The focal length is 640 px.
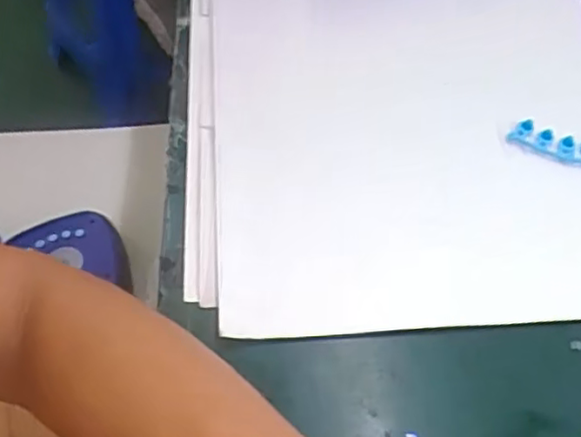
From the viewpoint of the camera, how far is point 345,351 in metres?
0.415

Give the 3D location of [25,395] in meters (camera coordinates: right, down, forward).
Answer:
(-0.150, 0.101, 0.367)

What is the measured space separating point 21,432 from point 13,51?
1096 mm

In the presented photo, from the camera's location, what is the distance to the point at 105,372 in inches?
12.85

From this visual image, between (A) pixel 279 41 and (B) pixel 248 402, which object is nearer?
(B) pixel 248 402

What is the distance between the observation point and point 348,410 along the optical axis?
0.400 meters

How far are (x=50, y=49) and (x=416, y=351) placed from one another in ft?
4.705

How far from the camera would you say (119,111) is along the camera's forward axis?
5.495ft

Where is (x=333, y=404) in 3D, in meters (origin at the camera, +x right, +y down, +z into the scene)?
(0.027, 0.118, 0.401)

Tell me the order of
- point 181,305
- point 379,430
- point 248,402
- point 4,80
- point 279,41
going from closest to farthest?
point 248,402, point 379,430, point 181,305, point 279,41, point 4,80

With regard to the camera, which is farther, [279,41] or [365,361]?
[279,41]

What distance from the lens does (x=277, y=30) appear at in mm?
1138

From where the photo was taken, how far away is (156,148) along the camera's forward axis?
109.7 centimetres

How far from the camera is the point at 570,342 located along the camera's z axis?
1.403ft

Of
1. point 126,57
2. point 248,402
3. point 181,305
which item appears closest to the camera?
point 248,402

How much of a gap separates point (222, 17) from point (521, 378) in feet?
3.027

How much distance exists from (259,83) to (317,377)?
3.448 feet

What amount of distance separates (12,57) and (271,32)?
2.715ft

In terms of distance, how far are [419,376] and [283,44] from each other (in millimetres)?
887

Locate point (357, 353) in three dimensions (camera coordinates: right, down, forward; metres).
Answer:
(0.044, 0.088, 0.415)

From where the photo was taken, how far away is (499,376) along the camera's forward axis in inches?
16.05

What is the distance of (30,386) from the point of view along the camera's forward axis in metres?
0.362

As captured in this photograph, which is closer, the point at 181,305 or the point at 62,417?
the point at 62,417
